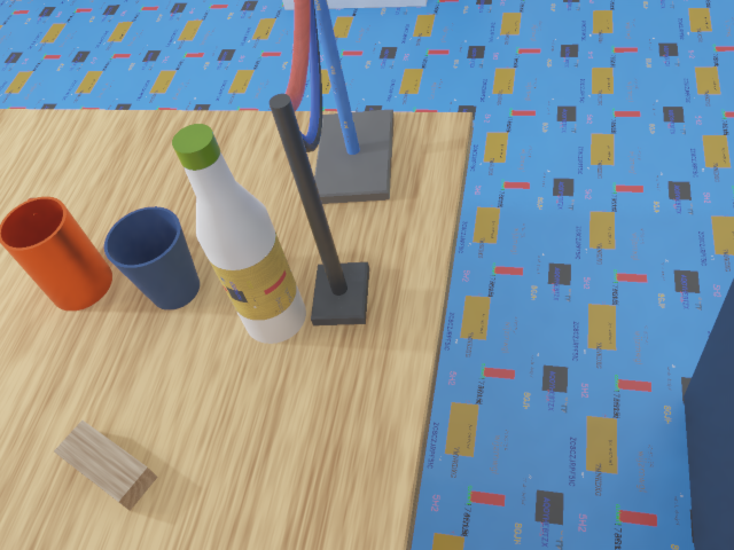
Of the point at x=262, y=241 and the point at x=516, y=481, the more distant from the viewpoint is the point at x=516, y=481.
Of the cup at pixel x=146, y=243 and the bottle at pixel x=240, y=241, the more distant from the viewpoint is the cup.
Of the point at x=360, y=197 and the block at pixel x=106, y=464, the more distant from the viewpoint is the point at x=360, y=197.
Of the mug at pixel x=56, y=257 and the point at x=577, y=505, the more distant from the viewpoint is the point at x=577, y=505.
